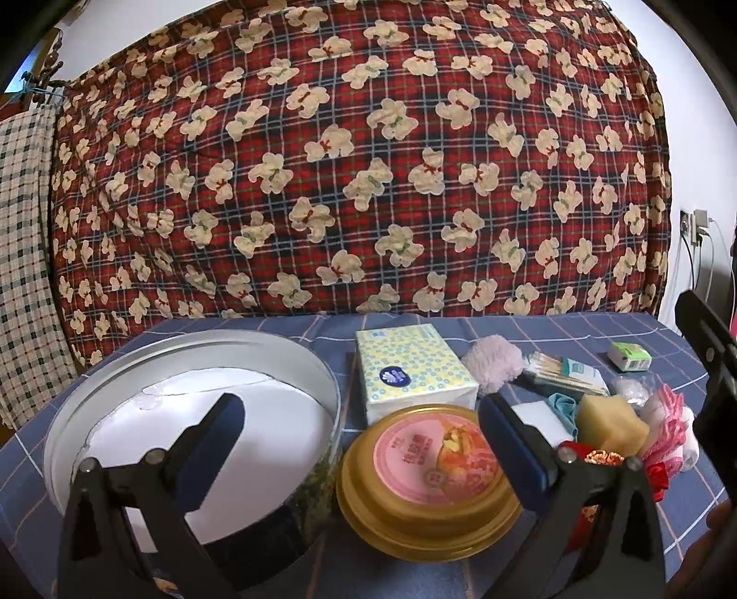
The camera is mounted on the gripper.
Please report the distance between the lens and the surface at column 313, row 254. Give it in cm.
44.6 cm
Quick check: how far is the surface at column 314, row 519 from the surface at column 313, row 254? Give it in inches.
15.2 in
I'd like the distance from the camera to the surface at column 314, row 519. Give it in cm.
12.8 cm
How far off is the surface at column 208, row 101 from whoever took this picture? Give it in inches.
13.8 in
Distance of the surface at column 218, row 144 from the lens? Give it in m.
0.370 m
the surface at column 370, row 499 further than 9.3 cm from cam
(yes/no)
Yes
